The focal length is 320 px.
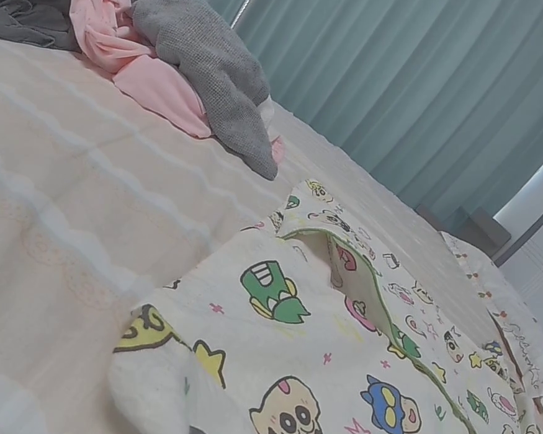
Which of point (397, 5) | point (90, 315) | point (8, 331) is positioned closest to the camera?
point (8, 331)

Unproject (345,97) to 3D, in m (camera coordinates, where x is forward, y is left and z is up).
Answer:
(1.529, -0.359, 0.555)

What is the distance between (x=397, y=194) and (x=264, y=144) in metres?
1.461

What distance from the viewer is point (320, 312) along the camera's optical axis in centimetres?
20.0

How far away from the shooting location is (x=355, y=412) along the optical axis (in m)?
0.164

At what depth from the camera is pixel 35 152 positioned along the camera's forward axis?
15.9 cm

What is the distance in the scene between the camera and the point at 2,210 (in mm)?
111

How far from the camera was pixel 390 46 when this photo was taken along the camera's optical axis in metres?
1.425

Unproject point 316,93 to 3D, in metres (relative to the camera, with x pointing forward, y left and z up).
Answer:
(1.530, -0.228, 0.577)

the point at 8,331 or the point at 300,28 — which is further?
the point at 300,28

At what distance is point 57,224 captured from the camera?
0.129 m

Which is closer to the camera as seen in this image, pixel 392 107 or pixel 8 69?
pixel 8 69

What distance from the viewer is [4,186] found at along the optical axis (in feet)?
0.402

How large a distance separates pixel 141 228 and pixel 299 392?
0.395 feet

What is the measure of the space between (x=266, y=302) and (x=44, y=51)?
1.315 feet

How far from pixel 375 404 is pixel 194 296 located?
0.444ft

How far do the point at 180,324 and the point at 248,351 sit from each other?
0.035 meters

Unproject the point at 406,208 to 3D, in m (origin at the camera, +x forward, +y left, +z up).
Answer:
(1.256, -0.520, 0.040)

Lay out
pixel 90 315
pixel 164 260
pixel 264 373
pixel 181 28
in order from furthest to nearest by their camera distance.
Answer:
pixel 181 28 > pixel 164 260 > pixel 264 373 > pixel 90 315

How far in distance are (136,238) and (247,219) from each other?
116 mm

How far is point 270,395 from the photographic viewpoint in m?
0.127

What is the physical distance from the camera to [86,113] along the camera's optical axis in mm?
244

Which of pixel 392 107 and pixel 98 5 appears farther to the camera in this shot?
pixel 392 107
